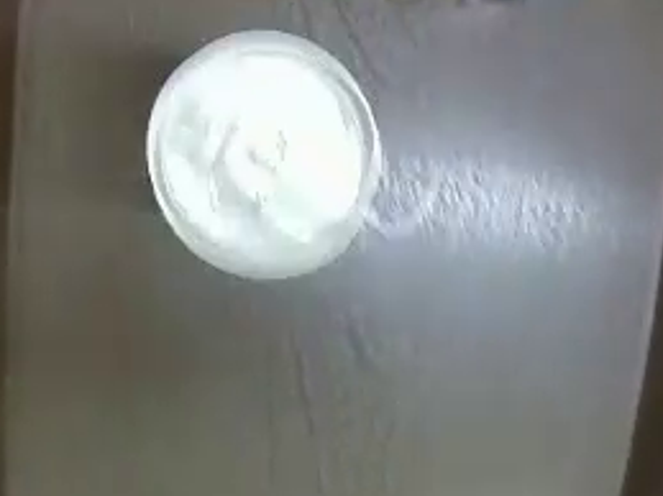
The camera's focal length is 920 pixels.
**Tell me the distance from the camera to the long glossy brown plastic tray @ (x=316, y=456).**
The long glossy brown plastic tray @ (x=316, y=456) sits about 34.3 cm away.

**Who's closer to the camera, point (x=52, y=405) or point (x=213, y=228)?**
Point (x=213, y=228) is the nearer one.

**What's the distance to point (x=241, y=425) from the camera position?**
Maybe 33.6 cm.

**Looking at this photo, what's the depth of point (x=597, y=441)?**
About 36.3 cm from the camera.

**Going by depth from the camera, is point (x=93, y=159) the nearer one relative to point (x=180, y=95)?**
no

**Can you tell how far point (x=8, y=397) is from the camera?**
It's 32.0 cm away.

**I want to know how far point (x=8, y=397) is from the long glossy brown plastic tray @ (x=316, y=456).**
They're about 11.8 cm apart.

